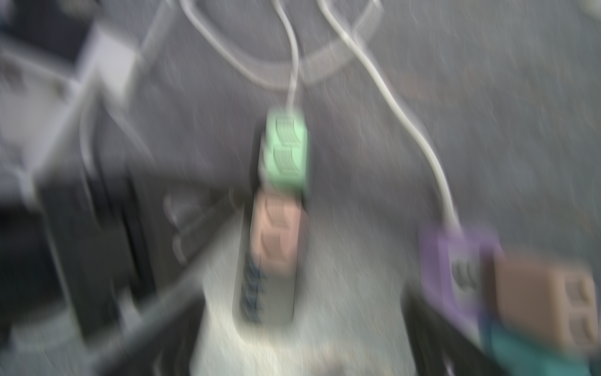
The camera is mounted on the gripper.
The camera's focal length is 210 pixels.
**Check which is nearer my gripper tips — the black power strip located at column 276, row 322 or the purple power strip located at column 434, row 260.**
Pretty sure it's the black power strip.

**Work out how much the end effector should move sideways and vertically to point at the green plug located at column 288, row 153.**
Move the gripper 8 millimeters to the left and 41 millimeters up.

